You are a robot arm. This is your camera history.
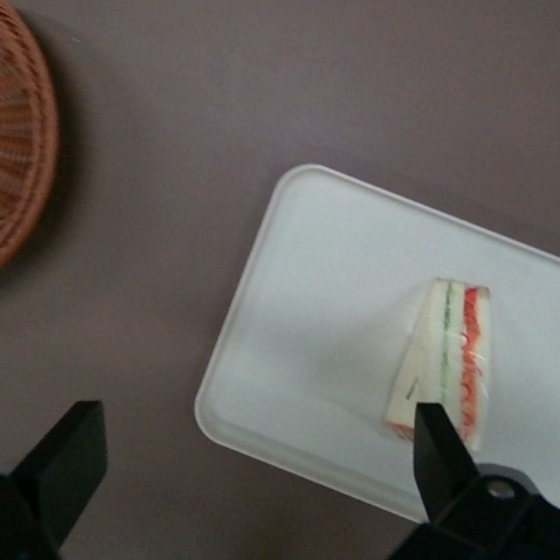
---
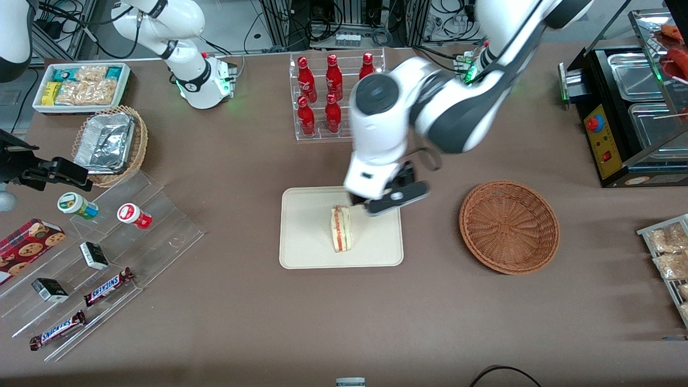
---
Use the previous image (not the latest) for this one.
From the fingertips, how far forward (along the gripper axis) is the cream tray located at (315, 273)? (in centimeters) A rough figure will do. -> 31 cm
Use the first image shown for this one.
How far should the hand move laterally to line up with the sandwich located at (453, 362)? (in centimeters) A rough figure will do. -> 14 cm right
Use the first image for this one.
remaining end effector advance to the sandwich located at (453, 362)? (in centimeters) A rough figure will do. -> 29 cm
